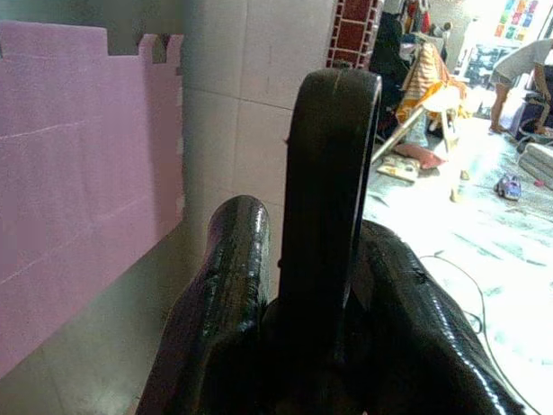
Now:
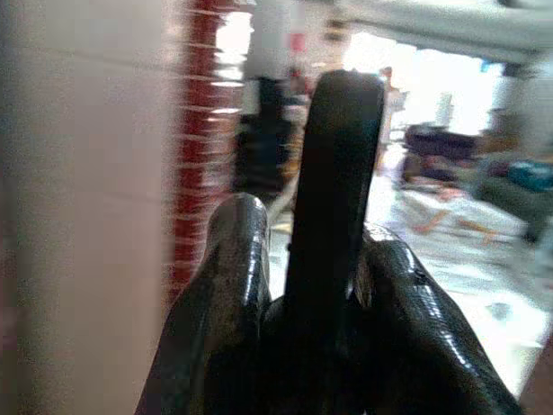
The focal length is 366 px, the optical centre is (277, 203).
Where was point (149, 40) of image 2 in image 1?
out of view
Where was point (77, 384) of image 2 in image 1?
hidden
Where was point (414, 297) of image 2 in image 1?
on the gripper
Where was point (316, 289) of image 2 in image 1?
on the gripper
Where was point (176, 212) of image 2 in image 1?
hidden
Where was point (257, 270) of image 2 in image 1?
on the gripper
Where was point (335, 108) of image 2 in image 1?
on the gripper
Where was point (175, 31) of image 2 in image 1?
out of view
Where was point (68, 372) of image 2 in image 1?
hidden
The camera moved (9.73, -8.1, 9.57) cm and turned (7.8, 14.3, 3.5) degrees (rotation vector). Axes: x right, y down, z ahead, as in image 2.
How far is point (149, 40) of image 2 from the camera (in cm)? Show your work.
Same point in image 1: out of view, so can't triangulate
Depth by eye ≈ 62.1 cm
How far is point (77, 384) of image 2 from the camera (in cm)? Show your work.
Same point in image 1: hidden, so can't triangulate
Depth by eye ≈ 87.0 cm
